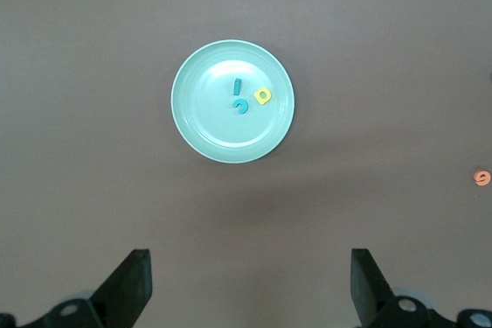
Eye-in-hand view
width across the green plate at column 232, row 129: 19.7 cm
